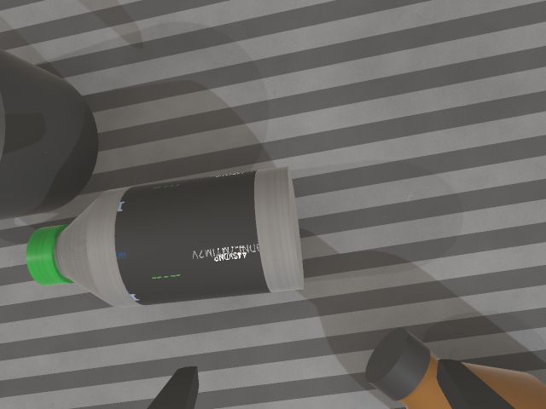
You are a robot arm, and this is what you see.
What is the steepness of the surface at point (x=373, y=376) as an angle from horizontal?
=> Approx. 90°
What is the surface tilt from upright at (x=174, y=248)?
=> Approx. 89°
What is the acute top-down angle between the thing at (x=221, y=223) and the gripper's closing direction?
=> Approx. 5°
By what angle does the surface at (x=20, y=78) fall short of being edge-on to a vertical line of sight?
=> Approx. 2°
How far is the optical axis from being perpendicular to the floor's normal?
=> Approx. 84°
